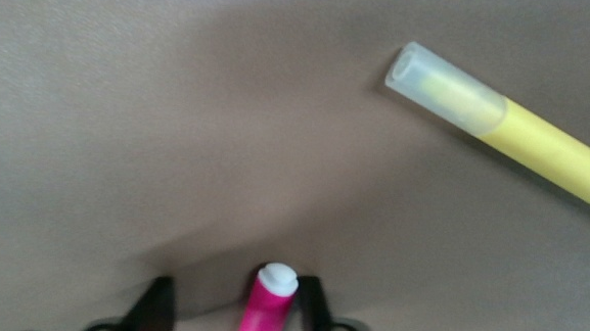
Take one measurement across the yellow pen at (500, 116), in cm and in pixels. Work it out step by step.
Actual size ≈ 1.5 cm
Edge pixels: (486, 142), (510, 100)
Apparent size = sqrt((510 - 486)^2 + (142 - 100)^2) = 48 px
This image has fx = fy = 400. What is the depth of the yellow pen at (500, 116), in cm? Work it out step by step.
Distance = focal length * actual size / apparent size = 400 * 1.5 / 48 = 12.5 cm
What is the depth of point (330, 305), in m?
0.155
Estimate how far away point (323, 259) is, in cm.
14.9
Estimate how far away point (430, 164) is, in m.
0.139
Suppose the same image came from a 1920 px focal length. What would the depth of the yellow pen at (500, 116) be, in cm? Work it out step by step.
Distance = focal length * actual size / apparent size = 1920 * 1.5 / 48 = 60.0 cm
